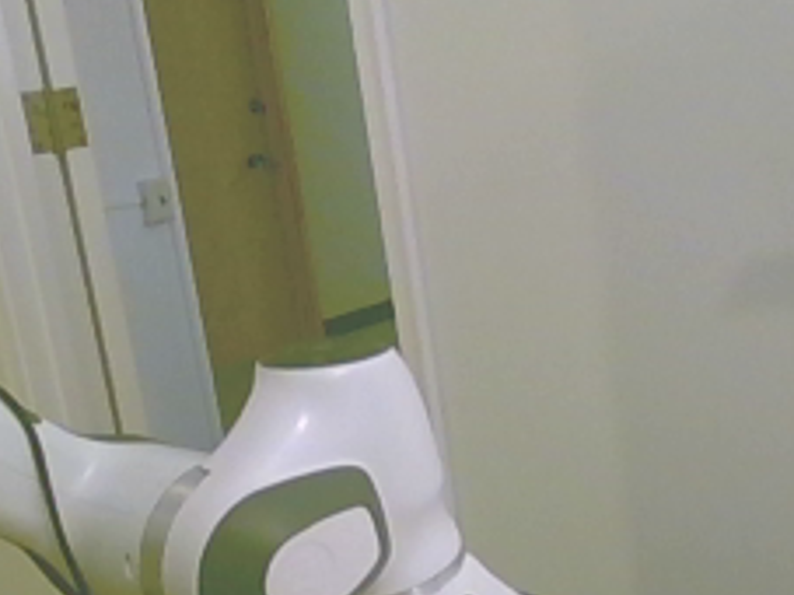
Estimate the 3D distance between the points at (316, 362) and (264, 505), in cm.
8.4
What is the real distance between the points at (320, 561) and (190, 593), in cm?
6.2
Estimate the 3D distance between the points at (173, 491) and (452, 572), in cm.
15.8
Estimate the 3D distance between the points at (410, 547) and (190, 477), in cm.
12.2
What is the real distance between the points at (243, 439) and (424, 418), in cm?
10.0
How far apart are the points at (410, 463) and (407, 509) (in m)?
0.024
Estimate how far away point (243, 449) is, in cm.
67.1
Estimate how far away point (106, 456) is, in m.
0.718
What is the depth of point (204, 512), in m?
0.646
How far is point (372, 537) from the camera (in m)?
0.681
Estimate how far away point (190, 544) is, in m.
0.642
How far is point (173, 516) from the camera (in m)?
0.658
